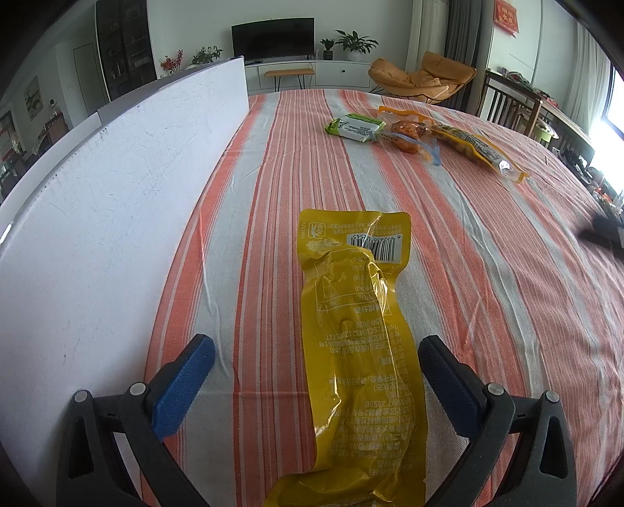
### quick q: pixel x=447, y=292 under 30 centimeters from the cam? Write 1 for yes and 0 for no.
1

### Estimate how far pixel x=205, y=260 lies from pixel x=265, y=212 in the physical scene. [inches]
2.2 inches.

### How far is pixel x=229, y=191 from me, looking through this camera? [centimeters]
18.4 centimeters.

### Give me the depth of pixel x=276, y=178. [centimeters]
19.3 centimeters.

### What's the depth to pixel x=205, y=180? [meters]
0.189 meters.

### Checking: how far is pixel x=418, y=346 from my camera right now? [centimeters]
10.5 centimeters.

